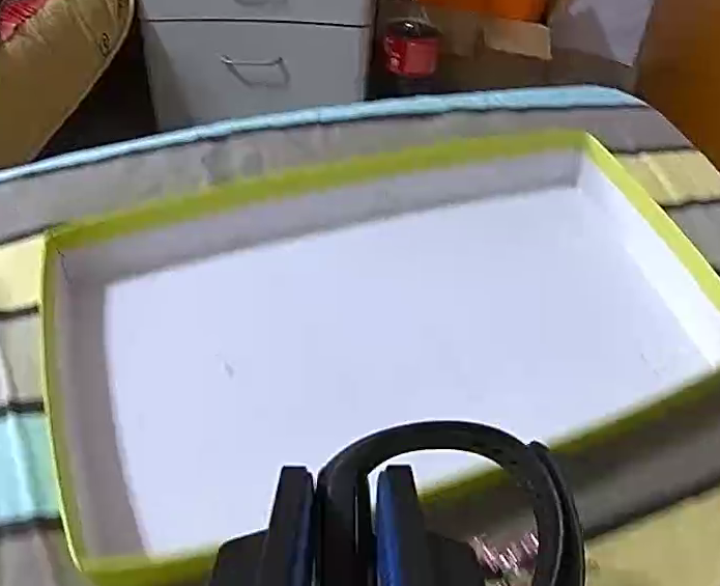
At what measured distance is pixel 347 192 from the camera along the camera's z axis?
0.296 meters

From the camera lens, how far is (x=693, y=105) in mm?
1040

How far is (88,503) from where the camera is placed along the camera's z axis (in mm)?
193

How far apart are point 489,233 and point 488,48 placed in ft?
3.092

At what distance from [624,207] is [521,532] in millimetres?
181

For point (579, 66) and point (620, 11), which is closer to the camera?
point (620, 11)

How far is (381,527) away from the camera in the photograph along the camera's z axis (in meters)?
0.098

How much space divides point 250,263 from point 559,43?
134.3 cm

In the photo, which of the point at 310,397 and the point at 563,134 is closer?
the point at 310,397

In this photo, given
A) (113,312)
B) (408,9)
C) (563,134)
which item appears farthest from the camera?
(408,9)

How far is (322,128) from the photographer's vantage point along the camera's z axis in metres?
0.359

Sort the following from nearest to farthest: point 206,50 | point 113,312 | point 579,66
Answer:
point 113,312, point 206,50, point 579,66

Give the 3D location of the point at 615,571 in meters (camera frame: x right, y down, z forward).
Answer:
(0.093, 0.099, 0.201)

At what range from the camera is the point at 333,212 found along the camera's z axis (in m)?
0.298

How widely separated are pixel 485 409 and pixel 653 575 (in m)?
0.093

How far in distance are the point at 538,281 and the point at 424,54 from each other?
34.95 inches

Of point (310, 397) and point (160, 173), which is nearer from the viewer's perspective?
point (310, 397)

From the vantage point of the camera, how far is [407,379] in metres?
0.249

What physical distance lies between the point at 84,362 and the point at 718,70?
1.087 m

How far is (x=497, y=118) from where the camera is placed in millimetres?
380

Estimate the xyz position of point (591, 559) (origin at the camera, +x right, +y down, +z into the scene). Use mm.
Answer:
(84, 94, 204)

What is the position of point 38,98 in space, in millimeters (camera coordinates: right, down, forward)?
(-427, -265, 749)

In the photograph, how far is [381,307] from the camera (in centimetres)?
27.1
